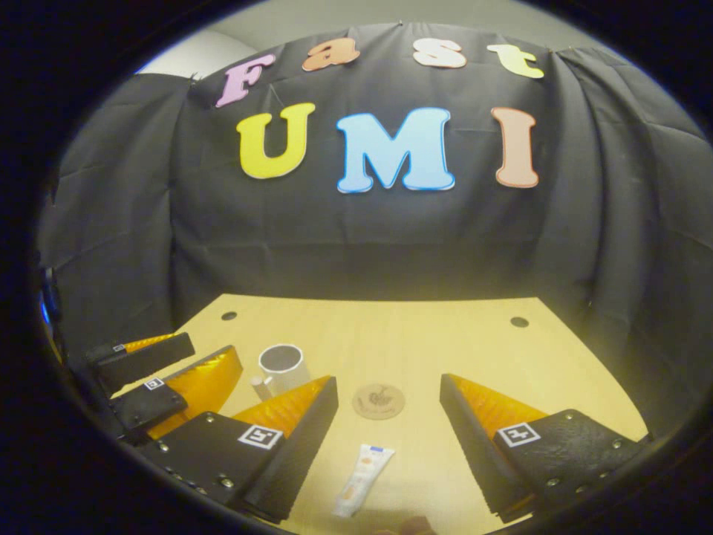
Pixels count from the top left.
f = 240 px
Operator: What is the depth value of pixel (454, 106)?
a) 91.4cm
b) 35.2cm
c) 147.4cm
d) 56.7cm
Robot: d
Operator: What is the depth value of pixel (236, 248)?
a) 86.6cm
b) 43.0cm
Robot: a
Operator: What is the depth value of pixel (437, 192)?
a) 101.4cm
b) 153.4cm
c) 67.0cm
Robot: c
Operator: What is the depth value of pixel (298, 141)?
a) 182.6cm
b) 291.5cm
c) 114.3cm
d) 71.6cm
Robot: d
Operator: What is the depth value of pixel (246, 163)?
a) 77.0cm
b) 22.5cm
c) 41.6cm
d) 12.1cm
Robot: a
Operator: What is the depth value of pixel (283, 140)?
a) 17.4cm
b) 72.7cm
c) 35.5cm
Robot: b
